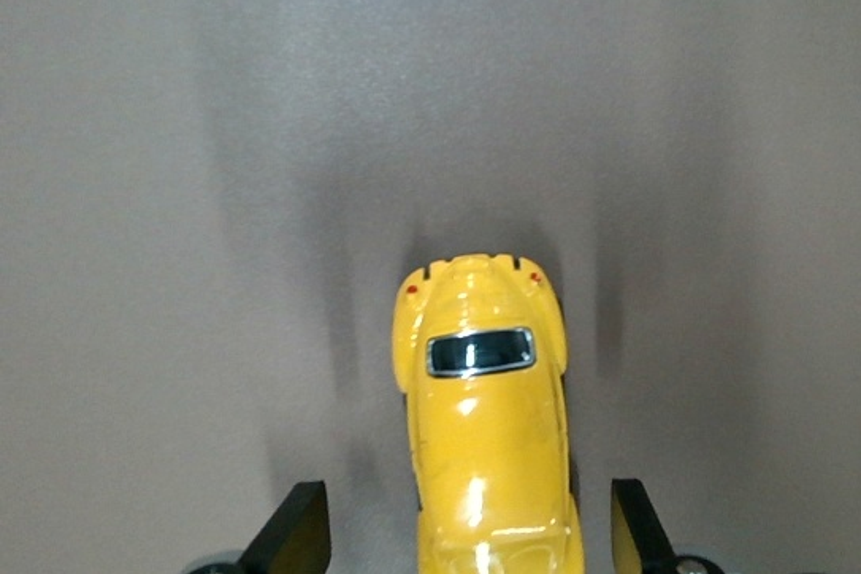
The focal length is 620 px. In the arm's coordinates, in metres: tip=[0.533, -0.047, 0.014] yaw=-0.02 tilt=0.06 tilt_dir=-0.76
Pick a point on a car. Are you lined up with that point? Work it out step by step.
Car: pixel (484, 455)
Where the gripper would land: (470, 498)
Offset right in the image ~ 0.005 m
Offset up in the image ~ 0.017 m
Image right, in the arm's axes = (cos(yaw), sin(yaw)) = (cos(-0.02), sin(-0.02)) = (1.000, -0.020)
Image up, in the arm's axes = (-sin(yaw), cos(yaw)) = (0.020, 1.000)
Move = offset right * image right + offset up * image up = 0.005 * (1.000, -0.020) + 0.017 * (0.020, 1.000) = (0.005, 0.017) m
Goal = tip + move = (0.533, -0.047) + (0.005, 0.017) = (0.538, -0.030) m
Length of the move = sqrt(0.005**2 + 0.017**2) = 0.018 m
Lined up (within 0.02 m)? 0.018 < 0.02, so yes
